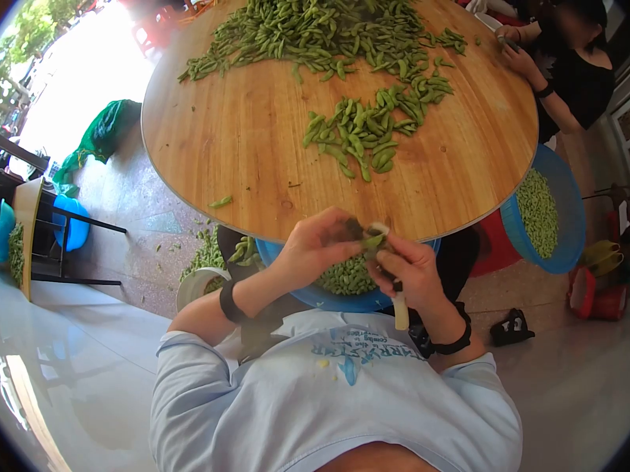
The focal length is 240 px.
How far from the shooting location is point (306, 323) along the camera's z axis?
0.42 meters

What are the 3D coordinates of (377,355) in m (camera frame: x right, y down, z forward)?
(0.080, 0.157, 0.280)

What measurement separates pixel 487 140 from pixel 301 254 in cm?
43.2

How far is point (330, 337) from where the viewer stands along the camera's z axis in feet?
1.09

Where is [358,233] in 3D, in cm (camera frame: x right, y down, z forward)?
(5.5, -0.3, 30.5)

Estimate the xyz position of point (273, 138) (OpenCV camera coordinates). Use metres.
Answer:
(-0.075, -0.174, 0.407)

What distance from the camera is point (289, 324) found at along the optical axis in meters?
0.45

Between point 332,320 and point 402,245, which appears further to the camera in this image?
point 332,320

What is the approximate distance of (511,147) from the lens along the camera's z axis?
364 millimetres

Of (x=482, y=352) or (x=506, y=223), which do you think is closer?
(x=482, y=352)

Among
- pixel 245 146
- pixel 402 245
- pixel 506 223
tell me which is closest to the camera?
pixel 402 245

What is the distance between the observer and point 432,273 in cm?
27.2

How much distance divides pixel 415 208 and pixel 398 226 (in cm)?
4.4

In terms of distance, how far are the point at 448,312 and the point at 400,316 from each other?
77 mm

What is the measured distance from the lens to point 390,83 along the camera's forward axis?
407 millimetres

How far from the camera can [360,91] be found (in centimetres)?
41.1

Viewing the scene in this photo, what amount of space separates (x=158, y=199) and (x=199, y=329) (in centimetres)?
129.0

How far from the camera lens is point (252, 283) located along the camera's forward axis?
300mm

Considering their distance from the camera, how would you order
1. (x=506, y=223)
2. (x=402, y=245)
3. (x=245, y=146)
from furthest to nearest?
(x=506, y=223) > (x=245, y=146) > (x=402, y=245)

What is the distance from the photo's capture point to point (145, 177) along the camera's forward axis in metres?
1.28

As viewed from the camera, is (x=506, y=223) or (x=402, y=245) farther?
(x=506, y=223)

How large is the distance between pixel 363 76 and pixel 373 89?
0.04 m

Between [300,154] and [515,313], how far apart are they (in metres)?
1.30
